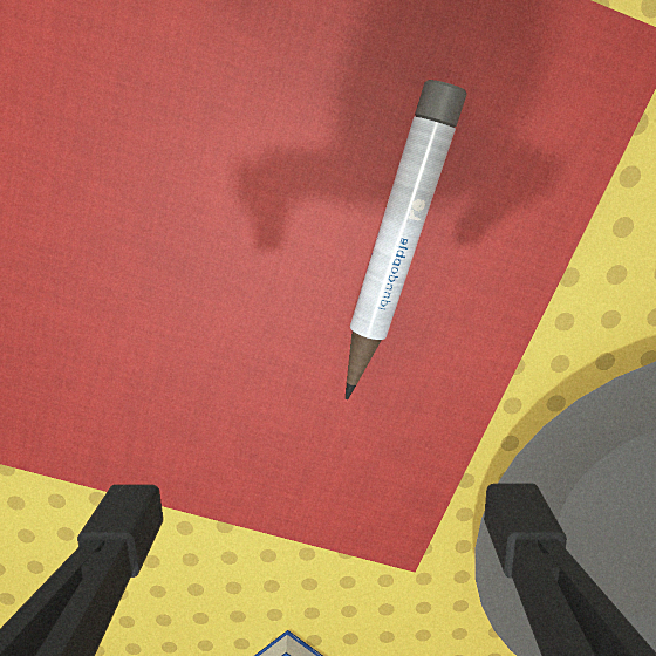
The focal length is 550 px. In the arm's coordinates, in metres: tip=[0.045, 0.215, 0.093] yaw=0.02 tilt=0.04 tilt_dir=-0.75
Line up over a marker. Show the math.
Marker: at (403, 220)
Spot straight below the gripper: (322, 301)
Error right in the picture ≈ 0.032 m
Error up in the picture ≈ 0.036 m
Picture right, in the arm's axes = (cos(yaw), sin(yaw)) = (cos(0.02), sin(0.02)) = (1.000, 0.020)
Picture up, in the arm's axes = (-sin(yaw), cos(yaw)) = (-0.020, 1.000)
Move = error right * picture right + error up * picture up = 0.032 * (1.000, 0.020) + 0.036 * (-0.020, 1.000) = (0.031, 0.037) m
Target = tip + move = (0.045, 0.215) + (0.031, 0.037) = (0.076, 0.252) m
Length of the move = sqrt(0.031^2 + 0.037^2) = 0.048 m
Lined up to begin with (within 0.02 m)? 0.048 >= 0.02, so no
